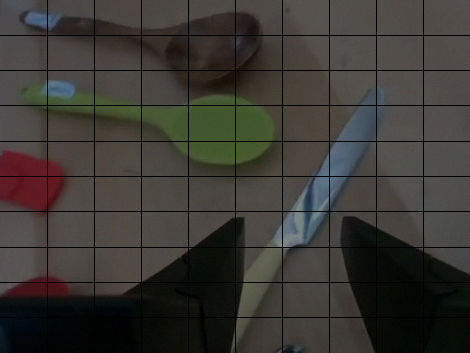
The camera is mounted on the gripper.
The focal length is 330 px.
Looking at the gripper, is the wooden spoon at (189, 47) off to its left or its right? left
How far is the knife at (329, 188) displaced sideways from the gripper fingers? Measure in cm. right 2.4 cm
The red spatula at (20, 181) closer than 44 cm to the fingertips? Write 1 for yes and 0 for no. 1
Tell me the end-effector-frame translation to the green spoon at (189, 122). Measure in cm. left 5.1 cm; up 1.8 cm; forward 8.7 cm
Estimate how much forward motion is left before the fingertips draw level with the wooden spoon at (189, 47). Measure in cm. 13.5 cm
